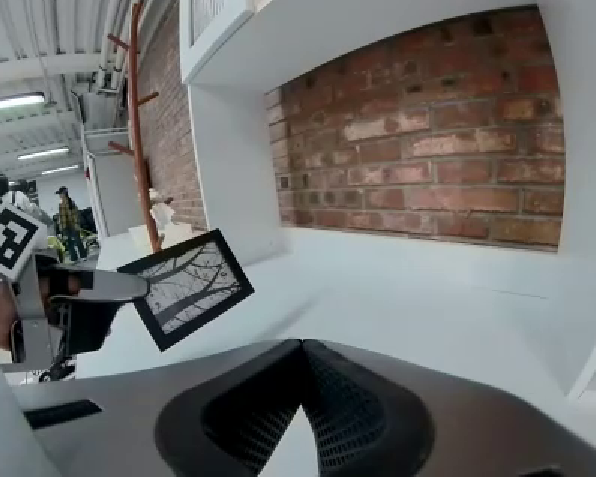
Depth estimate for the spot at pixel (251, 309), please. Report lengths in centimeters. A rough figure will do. I'd estimate 42 centimeters.
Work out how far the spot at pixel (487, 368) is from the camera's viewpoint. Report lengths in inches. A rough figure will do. Approximately 8 inches.
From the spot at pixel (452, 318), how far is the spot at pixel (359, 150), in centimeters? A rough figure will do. Looks like 44 centimeters.
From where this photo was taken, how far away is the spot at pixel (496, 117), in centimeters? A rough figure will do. It's about 32 centimeters away.
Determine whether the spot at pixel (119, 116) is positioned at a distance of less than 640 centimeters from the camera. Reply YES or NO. YES
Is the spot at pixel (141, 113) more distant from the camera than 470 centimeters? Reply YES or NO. NO
